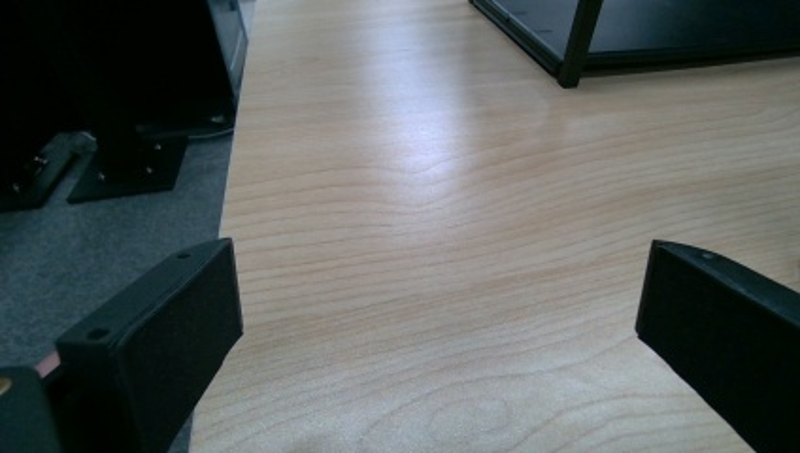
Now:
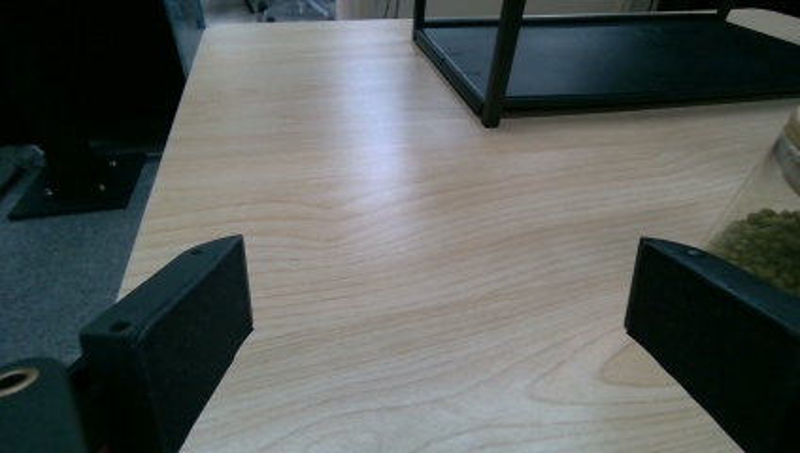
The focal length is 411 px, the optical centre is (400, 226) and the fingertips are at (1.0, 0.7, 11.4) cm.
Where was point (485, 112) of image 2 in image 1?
[563, 71]
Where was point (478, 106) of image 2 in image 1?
[554, 66]
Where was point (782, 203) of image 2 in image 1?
out of view
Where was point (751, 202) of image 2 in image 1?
out of view
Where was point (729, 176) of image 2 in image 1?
out of view
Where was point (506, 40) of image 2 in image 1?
out of view
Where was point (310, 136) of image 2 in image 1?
[380, 102]
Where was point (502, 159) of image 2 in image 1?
[587, 120]
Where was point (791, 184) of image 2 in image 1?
out of view
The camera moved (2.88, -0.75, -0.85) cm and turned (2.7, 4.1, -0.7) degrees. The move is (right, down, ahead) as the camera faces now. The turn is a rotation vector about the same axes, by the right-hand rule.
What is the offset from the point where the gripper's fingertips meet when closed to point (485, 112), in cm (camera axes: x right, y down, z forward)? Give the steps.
Same point in image 1: (563, 71)
Lens distortion: small
Without the rotation = (563, 71) rotated by (-2.7, -4.1, 0.7) degrees = (529, 98)
Parallax in x = 529 - 485 = 44 px
Pixels from centre = 529 - 400 = 129 px
Depth = (focal length * move right - pixels from centre * move ahead) / parallax = (411 * 2.88 - 129 * (-0.85)) / 44 = (1183.68 - (-109.65)) / 44 = 1293.33 / 44 = 29.4 cm
Right of the camera = (x - centre x) * depth / focal length = (485 - 400) * 29.4 / 411 = 6.1 cm
Down from the camera = (y - centre y) * depth / focal length = (112 - 226) * 29.4 / 411 = -8.2 cm
From the fingertips = (right, down, depth) - fingertips = (6.1, -8.2, 29.4) - (1.0, 0.7, 11.4) = (5.1, -8.9, 18.0) cm
Between the fingers? no
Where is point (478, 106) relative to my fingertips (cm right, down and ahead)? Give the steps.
Same point in image 1: (554, 66)
Lens distortion: small
Without the rotation = (554, 66) rotated by (-2.7, -4.1, 0.7) degrees = (521, 93)
Parallax in x = 521 - 478 = 43 px
Pixels from centre = 521 - 400 = 121 px
Depth = (focal length * move right - pixels from centre * move ahead) / parallax = (411 * 2.88 - 121 * (-0.85)) / 43 = (1183.68 - (-102.85)) / 43 = 1286.53 / 43 = 29.9 cm
Right of the camera = (x - centre x) * depth / focal length = (478 - 400) * 29.9 / 411 = 5.7 cm
Down from the camera = (y - centre y) * depth / focal length = (106 - 226) * 29.9 / 411 = -8.7 cm
From the fingertips = (right, down, depth) - fingertips = (5.7, -8.7, 29.9) - (1.0, 0.7, 11.4) = (4.7, -9.4, 18.5) cm
Between the fingers? no
